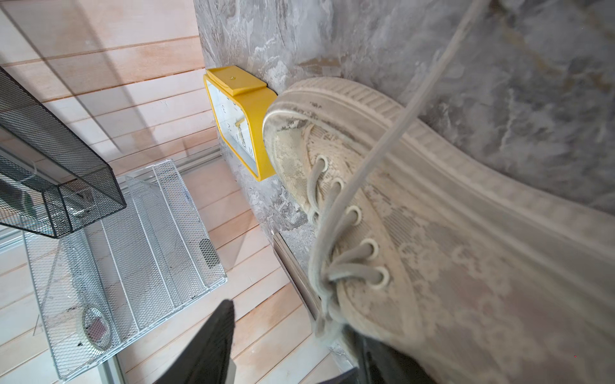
Q: If you stretched a string from the spot at pixel x=296, y=209 straight to the spot at pixel x=236, y=324, how long would it be?
A: 0.404 meters
Q: Compared with the spot at pixel x=58, y=89, is the spot at pixel x=238, y=363 farther from the camera? Yes or no?
A: yes
Q: Which is nearer to us in this shot, the spot at pixel x=123, y=120 or the spot at pixel x=355, y=52?
A: the spot at pixel x=355, y=52
Q: Kindly provide the distance between the spot at pixel x=123, y=120 and the spot at pixel x=355, y=52.
A: 0.548 meters
